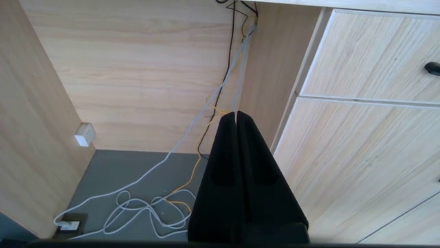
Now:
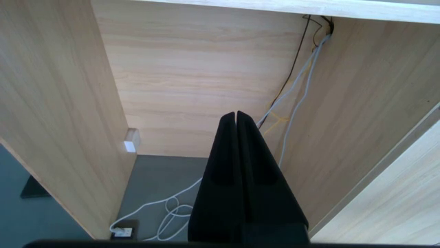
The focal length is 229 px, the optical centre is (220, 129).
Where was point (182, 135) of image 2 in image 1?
[136, 130]
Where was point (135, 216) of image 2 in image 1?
[81, 210]
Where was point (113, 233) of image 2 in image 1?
[59, 227]
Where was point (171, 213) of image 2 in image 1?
[120, 207]
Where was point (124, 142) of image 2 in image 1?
[75, 137]
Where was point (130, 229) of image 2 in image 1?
[77, 223]
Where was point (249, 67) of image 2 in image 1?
[187, 60]
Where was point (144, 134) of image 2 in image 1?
[97, 128]
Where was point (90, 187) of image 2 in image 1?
[22, 178]
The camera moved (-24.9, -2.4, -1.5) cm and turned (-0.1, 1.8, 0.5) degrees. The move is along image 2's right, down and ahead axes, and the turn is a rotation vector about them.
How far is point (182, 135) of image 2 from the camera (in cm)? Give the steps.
Match in image 1: (136, 130)
Lens distortion: small
Without the rotation = (136, 130) rotated by (0.1, -1.8, -0.5) degrees = (128, 130)
Parallax in x = 128 - 182 = -54 px
Pixels from centre = 128 - 220 = -92 px
Depth = (focal length * move right - pixels from centre * move ahead) / parallax = (229 * (-24.9) - (-92) * (-1.5)) / (-54) = (-5702.1 - 138) / (-54) = -5840.1 / (-54) = 108.2 cm
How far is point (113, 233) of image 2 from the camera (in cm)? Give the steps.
Match in image 1: (59, 227)
Lens distortion: small
Without the rotation = (59, 227) rotated by (0.1, -1.8, -0.5) degrees = (49, 230)
Parallax in x = 49 - 113 = -64 px
Pixels from centre = 49 - 220 = -171 px
Depth = (focal length * move right - pixels from centre * move ahead) / parallax = (229 * (-24.9) - (-171) * (-1.5)) / (-64) = (-5702.1 - 256.5) / (-64) = -5958.6 / (-64) = 93.1 cm
